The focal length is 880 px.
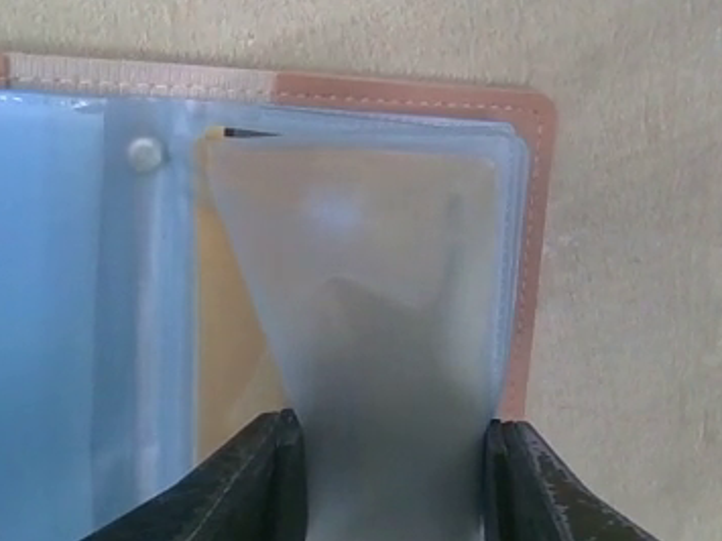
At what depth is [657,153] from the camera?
0.626 ft

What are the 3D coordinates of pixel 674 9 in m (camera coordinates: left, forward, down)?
(-0.067, 0.183, -0.056)

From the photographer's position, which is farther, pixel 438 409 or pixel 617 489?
pixel 617 489

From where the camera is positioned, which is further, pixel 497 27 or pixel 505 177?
pixel 497 27

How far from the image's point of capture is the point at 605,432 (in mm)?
205

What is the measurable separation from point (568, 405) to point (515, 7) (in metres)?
0.09

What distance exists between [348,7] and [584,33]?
0.165ft

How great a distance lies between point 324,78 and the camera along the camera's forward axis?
0.17 m

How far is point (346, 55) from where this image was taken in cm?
16.9

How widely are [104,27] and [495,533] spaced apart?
0.354ft

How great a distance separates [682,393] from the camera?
20.8 cm

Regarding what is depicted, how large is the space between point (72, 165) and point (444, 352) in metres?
0.07

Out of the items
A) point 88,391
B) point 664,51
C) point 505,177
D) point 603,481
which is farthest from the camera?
point 603,481

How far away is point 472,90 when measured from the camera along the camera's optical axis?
0.580 feet

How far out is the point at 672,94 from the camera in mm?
188

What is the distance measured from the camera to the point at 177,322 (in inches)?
6.33

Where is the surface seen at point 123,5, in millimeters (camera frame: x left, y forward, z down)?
(41, 158, -46)

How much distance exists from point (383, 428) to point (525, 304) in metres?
0.06

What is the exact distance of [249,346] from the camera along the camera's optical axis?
0.509 feet

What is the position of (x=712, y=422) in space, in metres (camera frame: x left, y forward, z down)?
(-0.089, 0.213, 0.038)

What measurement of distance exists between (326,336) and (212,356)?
2.6 cm

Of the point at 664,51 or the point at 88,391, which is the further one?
the point at 664,51

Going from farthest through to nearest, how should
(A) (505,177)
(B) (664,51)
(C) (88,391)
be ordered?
(B) (664,51), (C) (88,391), (A) (505,177)
